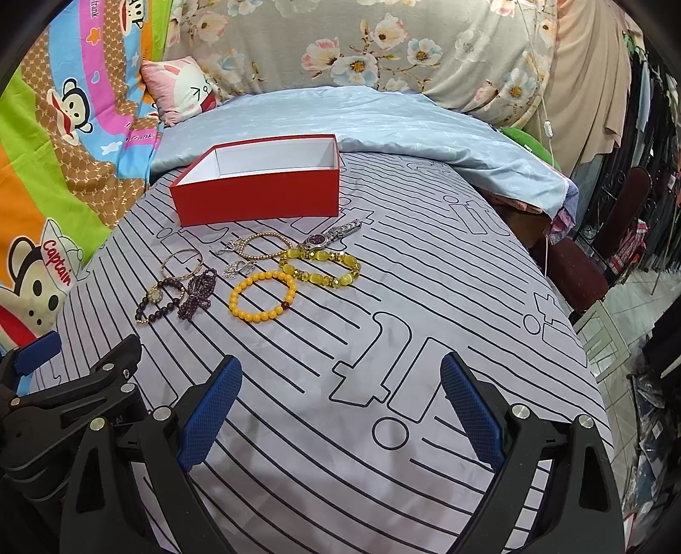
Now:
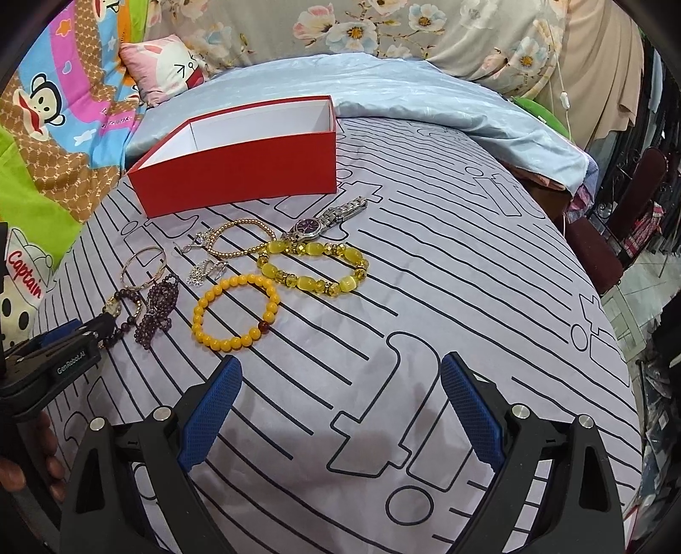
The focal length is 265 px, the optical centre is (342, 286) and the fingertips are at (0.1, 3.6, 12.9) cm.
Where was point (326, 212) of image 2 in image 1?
[330, 230]
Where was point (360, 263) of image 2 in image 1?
[355, 266]
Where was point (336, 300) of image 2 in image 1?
[337, 290]
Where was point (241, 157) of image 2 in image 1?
[261, 185]
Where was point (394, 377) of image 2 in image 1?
[378, 341]
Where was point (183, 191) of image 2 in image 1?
[214, 208]
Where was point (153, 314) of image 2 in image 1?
[196, 295]
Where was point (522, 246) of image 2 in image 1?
[484, 256]
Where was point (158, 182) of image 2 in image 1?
[192, 198]
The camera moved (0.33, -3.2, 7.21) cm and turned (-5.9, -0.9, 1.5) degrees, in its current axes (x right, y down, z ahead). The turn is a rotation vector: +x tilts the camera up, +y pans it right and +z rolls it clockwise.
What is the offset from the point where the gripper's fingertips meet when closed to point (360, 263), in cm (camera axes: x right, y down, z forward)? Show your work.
In image 1: (355, 266)
Lens distortion: small
Corrected for the turn = (355, 266) rotated by (5.9, 0.9, -1.5) degrees = (358, 238)
Disparity in y = 238 - 263 = -25 px
Pixels from centre = 238 - 286 = -48 px
Depth = (focal length * move down - pixels from centre * move ahead) / disparity = (265 * (-3.2) - (-48) * 7.21) / (-25) = (-848 - (-346.08)) / (-25) = -501.92 / (-25) = 20.1 cm
Right of the camera = (x - centre x) * depth / focal length = (360 - 342) * 20.1 / 265 = 1.4 cm
Down from the camera = (y - centre y) * depth / focal length = (263 - 286) * 20.1 / 265 = -1.7 cm
From the fingertips = (right, down, depth) - fingertips = (1.4, -1.7, 20.1) - (0.1, 3.6, 12.9) = (1.3, -5.3, 7.2) cm
Would closing now pinch that exact spot? no
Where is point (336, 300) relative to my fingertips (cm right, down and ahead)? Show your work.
In image 1: (337, 290)
Lens distortion: small
Corrected for the turn = (337, 290) rotated by (5.9, 0.9, -1.5) degrees = (341, 263)
Disparity in y = 263 - 300 = -37 px
Pixels from centre = 263 - 286 = -23 px
Depth = (focal length * move down - pixels from centre * move ahead) / disparity = (265 * (-3.2) - (-23) * 7.21) / (-37) = (-848 - (-165.83)) / (-37) = -682.17 / (-37) = 18.4 cm
Right of the camera = (x - centre x) * depth / focal length = (336 - 342) * 18.4 / 265 = -0.4 cm
Down from the camera = (y - centre y) * depth / focal length = (300 - 286) * 18.4 / 265 = 1.0 cm
From the fingertips = (right, down, depth) - fingertips = (-0.4, 1.0, 18.4) - (0.1, 3.6, 12.9) = (-0.5, -2.6, 5.5) cm
Would closing now pinch that exact spot? no
